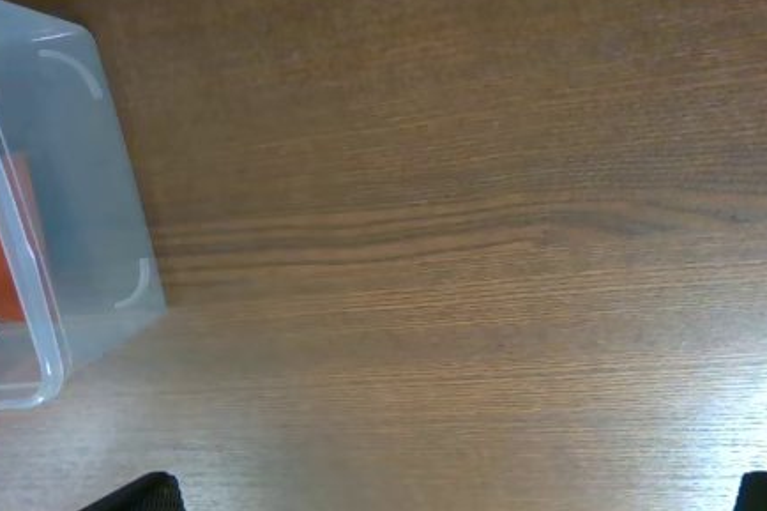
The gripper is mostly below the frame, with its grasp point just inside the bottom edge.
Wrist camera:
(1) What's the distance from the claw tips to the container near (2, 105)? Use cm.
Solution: 26.0
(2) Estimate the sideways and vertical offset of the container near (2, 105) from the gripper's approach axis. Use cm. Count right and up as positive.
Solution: -18.8, 4.3
